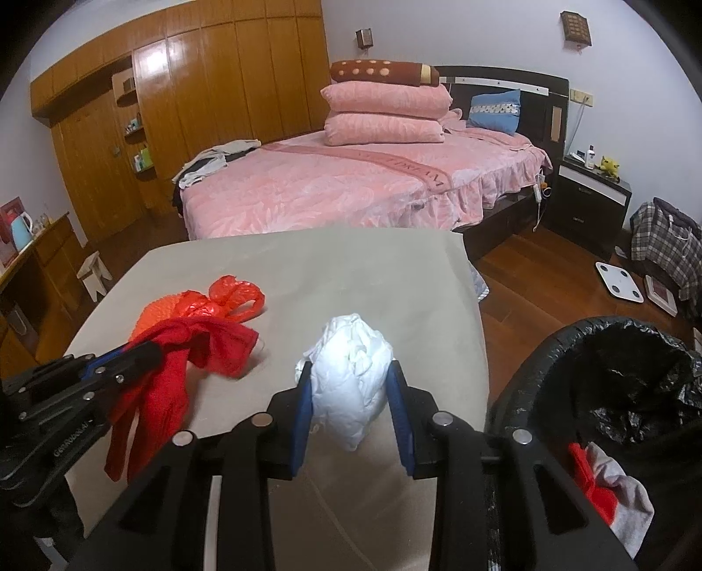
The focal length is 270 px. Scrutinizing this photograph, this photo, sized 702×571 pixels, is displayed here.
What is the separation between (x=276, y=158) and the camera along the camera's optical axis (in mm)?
1155

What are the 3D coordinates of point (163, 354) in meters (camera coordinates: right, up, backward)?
(-0.125, -0.036, -0.145)

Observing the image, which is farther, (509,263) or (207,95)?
(207,95)

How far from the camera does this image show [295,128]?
2.843m

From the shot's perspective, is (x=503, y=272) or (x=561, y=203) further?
(x=561, y=203)

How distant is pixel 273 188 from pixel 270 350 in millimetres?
666

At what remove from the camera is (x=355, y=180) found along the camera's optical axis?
0.736 metres

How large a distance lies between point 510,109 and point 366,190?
145.7cm

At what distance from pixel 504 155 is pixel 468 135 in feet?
1.433

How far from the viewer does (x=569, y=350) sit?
6.79 inches

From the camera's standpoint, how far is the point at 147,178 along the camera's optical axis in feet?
7.151

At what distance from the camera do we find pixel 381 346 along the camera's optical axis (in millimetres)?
116

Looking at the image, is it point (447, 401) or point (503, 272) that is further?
point (503, 272)

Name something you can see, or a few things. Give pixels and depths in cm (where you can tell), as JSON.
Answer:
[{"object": "pink bed", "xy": [351, 179], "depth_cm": 74.4}, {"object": "crumpled white wad", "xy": [351, 373], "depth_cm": 10.1}, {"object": "black-lined trash bin", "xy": [614, 386]}, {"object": "white scale", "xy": [619, 281]}, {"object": "plaid bag", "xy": [666, 246]}, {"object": "nightstand", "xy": [592, 202]}]

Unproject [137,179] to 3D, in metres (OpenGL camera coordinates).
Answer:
(-2.515, 1.408, -2.177)

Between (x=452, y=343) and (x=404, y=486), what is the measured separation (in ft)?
0.403

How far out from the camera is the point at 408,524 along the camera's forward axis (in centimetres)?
11.4

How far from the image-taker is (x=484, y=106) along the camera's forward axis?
133.5 centimetres
